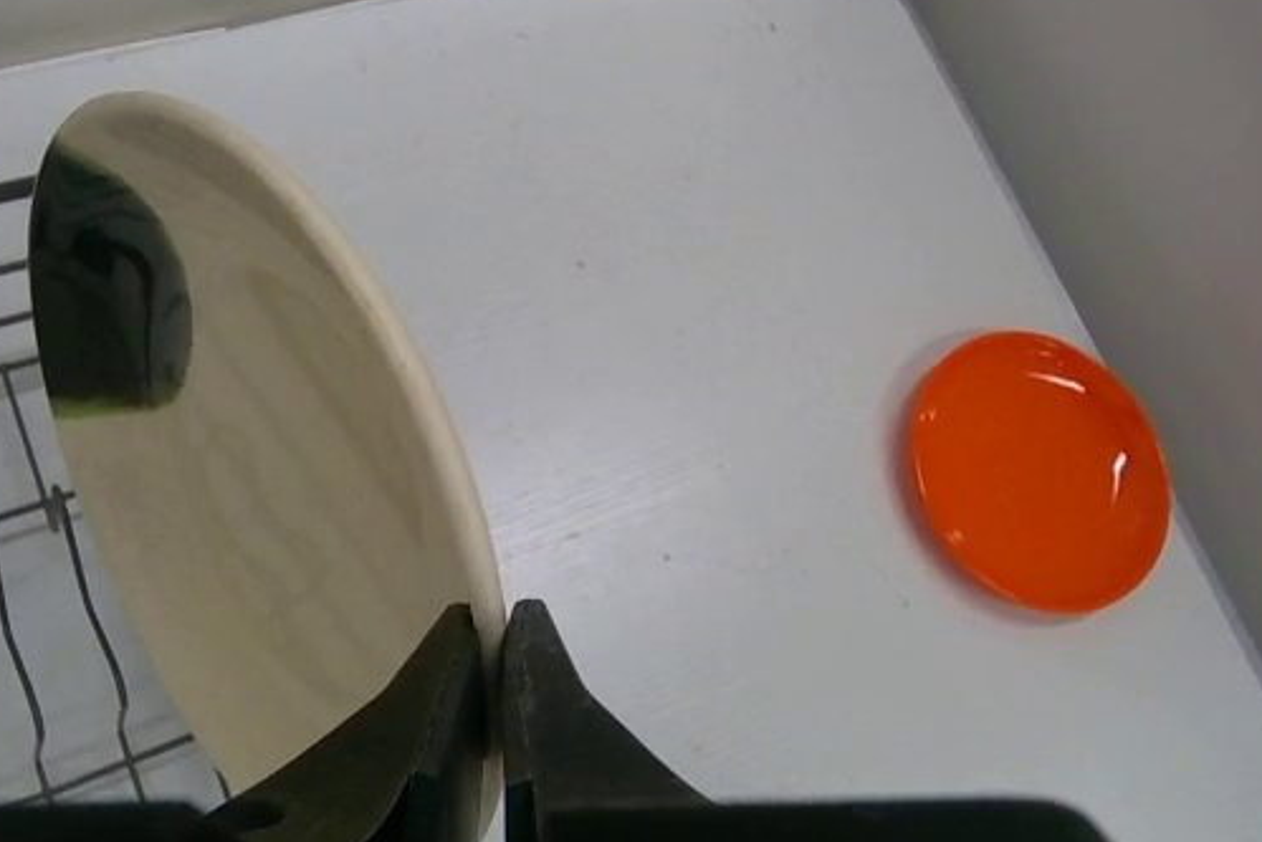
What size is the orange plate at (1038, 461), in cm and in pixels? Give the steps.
Real span ≈ 14.9 cm
Edges: (956, 352), (1124, 592)
Apparent span = √((1124 - 956)² + (592 - 352)²) = 293 px
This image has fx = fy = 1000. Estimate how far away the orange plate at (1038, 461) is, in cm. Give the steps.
Depth = focal length × real span / apparent span = 1000 × 14.9 / 293 = 50.9 cm
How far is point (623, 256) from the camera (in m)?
0.51
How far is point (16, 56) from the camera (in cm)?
47.3
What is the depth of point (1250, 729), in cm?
51.6
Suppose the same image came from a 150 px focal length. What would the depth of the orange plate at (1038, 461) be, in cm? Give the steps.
Depth = focal length × real span / apparent span = 150 × 14.9 / 293 = 7.6 cm
